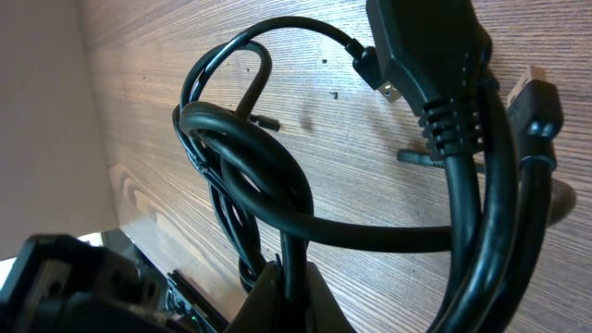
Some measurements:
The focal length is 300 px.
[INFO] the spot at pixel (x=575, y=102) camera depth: 15.2 cm.
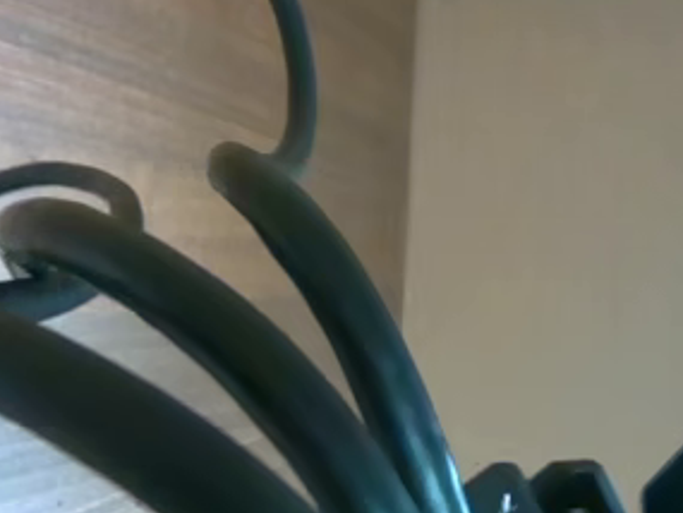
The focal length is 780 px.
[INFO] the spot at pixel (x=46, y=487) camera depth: 48.7 cm.
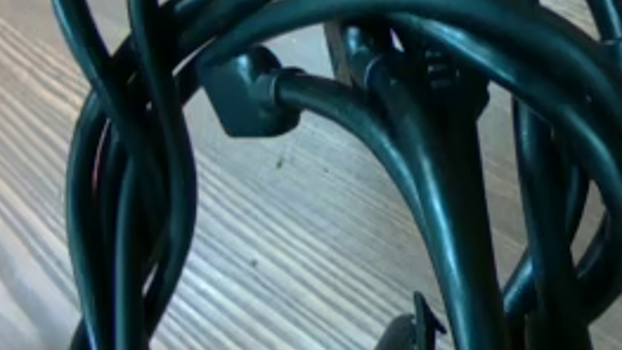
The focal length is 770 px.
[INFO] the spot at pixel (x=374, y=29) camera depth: 10.8 cm.
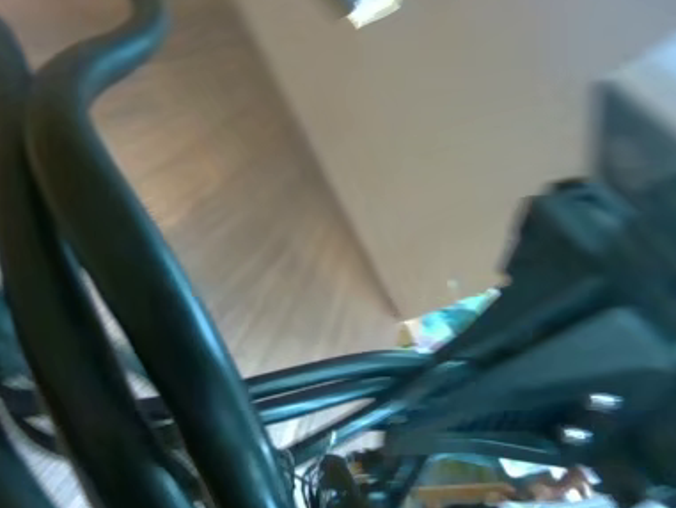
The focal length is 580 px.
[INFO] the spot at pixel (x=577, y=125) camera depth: 86.5 cm.
